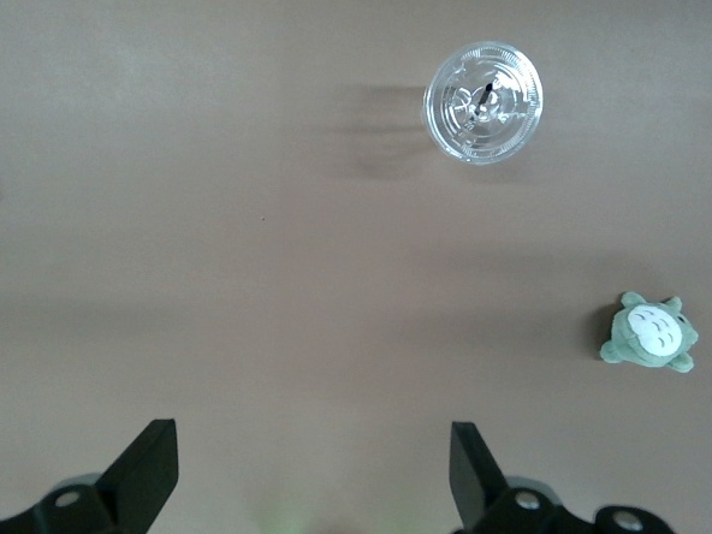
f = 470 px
How far back from the lens is the spot at (63, 33)? (Unit: centimeters) Roughly is fine. Answer: 49 cm
What's the distance to the spot at (701, 211) from the camera position? (Unit: centimeters) Roughly is fine. Answer: 57 cm
camera to the spot at (220, 530) distance pls
(Unit: centimeters) Roughly is fine. Answer: 67 cm
Estimate the distance that separates the spot at (257, 247) and the spot at (582, 178). (Unit: centimeters) Roughly is fine. Answer: 39 cm
Give me the range from the camera to the spot at (582, 178). (Unit: centimeters) Roughly is fine. Answer: 55 cm
please estimate depth for the spot at (257, 247)
(Unit: centimeters) Roughly is fine. Answer: 56 cm
What distance separates the spot at (170, 152) from the spot at (701, 211)? (Unit: centimeters) Roughly is fine. Answer: 64 cm
